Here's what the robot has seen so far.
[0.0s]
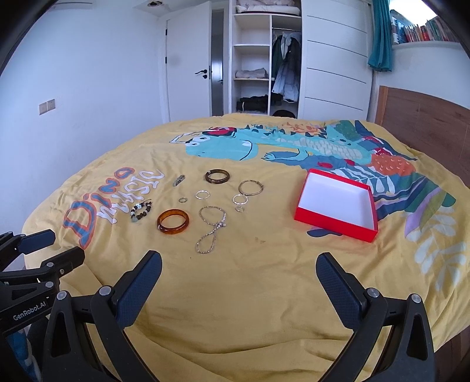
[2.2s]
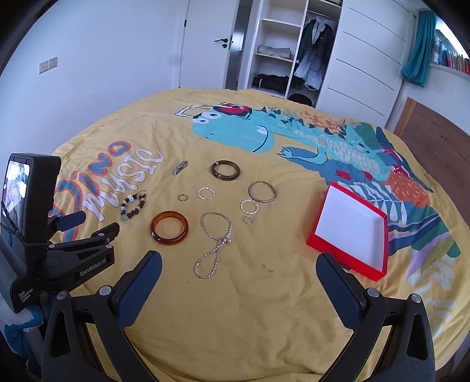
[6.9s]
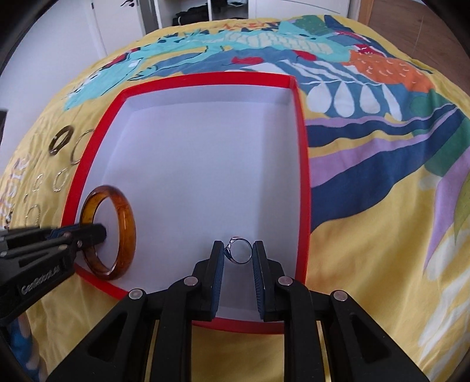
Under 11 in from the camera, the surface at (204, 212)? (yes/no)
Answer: yes
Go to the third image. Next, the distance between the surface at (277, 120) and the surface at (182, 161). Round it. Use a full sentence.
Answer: In the real scene, the surface at (277, 120) and the surface at (182, 161) are separated by 4 in, point to point.
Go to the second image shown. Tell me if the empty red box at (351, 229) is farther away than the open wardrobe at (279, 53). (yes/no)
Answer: no
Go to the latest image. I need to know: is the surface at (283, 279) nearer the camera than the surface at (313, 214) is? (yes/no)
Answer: yes
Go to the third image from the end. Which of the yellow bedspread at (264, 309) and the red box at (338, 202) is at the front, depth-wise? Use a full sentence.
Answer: Of the yellow bedspread at (264, 309) and the red box at (338, 202), the one in front from the camera's view is the yellow bedspread.
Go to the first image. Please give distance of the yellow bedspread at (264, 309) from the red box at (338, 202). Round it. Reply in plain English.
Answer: Straight-line distance, the yellow bedspread at (264, 309) to the red box at (338, 202): 14 in.
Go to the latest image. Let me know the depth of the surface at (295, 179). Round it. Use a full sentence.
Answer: The z-distance from the camera to the surface at (295, 179) is 5 in.
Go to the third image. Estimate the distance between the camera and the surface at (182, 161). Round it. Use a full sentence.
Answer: The surface at (182, 161) sits 6 in from the camera.
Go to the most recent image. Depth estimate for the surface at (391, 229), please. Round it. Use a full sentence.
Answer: The z-distance from the camera to the surface at (391, 229) is 4 in.
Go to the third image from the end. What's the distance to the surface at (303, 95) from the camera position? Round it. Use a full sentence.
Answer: The surface at (303, 95) is at a depth of 55 in.
